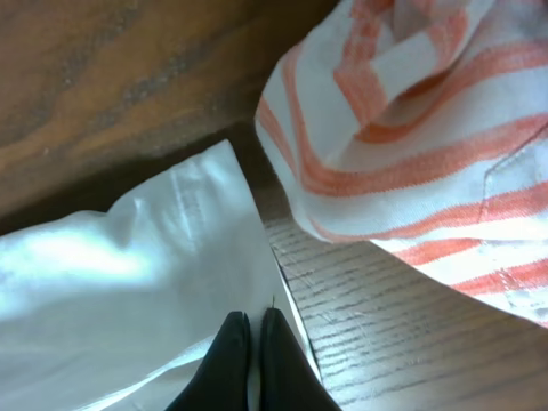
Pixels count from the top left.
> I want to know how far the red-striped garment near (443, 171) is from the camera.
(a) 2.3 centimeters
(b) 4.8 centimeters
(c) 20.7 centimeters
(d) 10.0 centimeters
d
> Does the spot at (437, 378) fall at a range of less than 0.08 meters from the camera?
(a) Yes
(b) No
b
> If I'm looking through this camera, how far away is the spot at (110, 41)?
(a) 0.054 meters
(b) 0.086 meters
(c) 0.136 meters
c
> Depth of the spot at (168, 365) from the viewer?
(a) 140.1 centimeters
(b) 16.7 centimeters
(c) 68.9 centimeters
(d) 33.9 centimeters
b
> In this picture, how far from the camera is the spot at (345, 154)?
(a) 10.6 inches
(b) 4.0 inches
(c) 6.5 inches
b
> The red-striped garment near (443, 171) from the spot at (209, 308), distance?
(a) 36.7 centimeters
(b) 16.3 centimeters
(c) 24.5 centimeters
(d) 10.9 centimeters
d
